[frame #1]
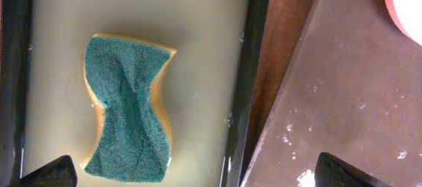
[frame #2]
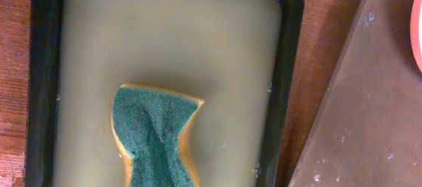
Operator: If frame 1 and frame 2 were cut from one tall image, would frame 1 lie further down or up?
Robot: down
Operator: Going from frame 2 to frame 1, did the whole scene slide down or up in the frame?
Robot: up
